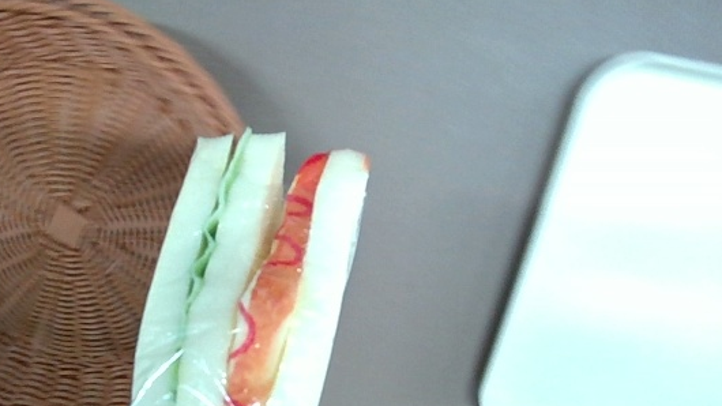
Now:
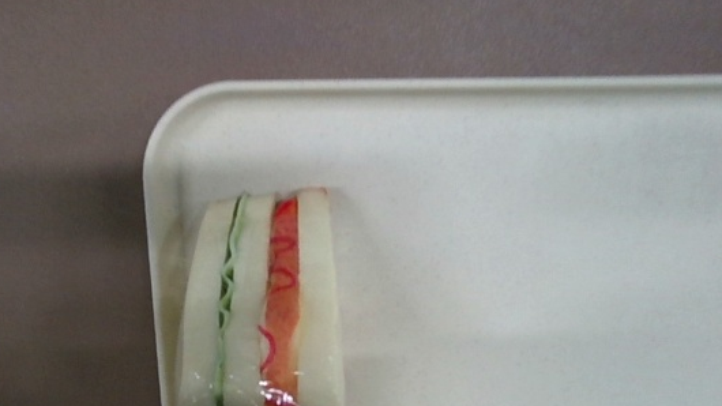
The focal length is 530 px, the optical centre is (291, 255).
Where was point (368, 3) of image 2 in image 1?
out of view
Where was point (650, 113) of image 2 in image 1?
out of view
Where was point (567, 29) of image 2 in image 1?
out of view
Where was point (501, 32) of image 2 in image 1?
out of view
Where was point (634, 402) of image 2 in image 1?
out of view
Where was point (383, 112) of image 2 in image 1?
out of view
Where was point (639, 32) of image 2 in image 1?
out of view
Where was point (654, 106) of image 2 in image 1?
out of view
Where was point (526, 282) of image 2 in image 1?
out of view
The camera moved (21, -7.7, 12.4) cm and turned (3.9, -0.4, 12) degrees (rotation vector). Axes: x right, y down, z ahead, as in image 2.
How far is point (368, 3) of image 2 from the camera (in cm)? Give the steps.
Same point in image 1: out of view, so can't triangulate
Depth by eye ≈ 19.1 cm
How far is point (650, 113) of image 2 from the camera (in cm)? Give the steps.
Same point in image 1: out of view, so can't triangulate
Depth by eye ≈ 19.4 cm
